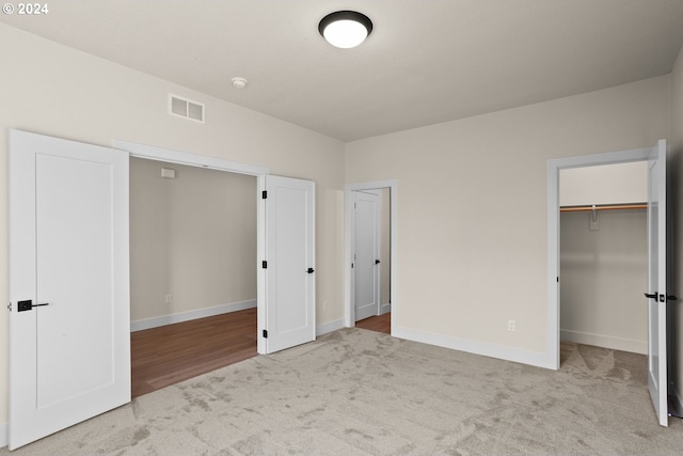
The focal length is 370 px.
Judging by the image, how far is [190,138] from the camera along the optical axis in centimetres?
357

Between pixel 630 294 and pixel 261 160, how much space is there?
452 cm

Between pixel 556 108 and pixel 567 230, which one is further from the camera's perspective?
pixel 567 230

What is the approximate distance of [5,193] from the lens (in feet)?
8.02

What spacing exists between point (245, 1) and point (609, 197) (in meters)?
4.32

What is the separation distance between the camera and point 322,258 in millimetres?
5148

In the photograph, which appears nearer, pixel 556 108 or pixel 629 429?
pixel 629 429

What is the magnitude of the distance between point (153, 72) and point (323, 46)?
5.11 feet

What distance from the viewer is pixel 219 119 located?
12.6ft

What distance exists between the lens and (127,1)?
223 centimetres

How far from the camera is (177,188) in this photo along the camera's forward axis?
18.9ft

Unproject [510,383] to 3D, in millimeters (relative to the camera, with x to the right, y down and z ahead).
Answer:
(1552, 1430, 3396)

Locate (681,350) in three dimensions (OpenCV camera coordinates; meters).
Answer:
(2.55, 0.92, 2.78)

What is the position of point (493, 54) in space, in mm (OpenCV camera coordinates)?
(1177, -1339, 2865)

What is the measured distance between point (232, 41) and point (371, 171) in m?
2.92

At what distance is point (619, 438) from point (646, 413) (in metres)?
0.55

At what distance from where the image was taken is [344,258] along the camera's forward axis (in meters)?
5.48

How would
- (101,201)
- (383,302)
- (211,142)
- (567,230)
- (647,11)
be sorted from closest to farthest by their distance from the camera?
(647,11), (101,201), (211,142), (567,230), (383,302)

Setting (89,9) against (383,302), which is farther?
(383,302)

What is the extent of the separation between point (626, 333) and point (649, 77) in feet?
9.17

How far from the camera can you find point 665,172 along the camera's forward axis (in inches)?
103

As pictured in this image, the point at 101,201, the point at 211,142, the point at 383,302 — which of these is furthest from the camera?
the point at 383,302

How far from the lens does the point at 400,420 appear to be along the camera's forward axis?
275 centimetres
